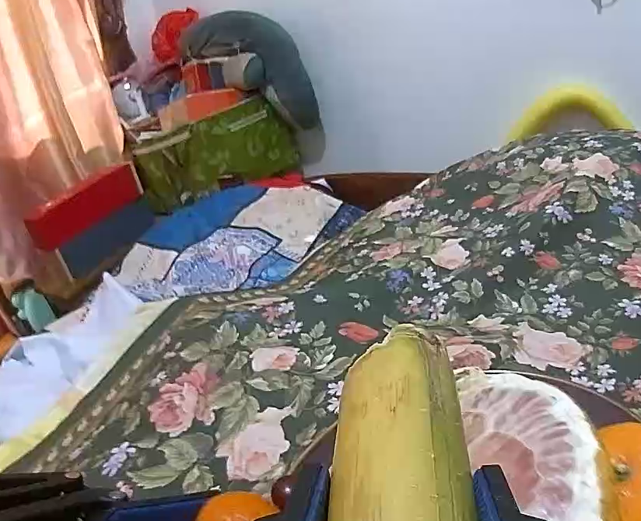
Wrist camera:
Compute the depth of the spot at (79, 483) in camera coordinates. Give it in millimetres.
roughly 166 mm
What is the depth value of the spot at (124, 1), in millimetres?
roughly 1817 mm
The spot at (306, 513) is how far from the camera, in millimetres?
roughly 92 mm
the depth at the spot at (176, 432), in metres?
roughly 0.271 m
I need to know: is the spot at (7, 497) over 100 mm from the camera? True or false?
true
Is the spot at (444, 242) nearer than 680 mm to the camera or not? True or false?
true
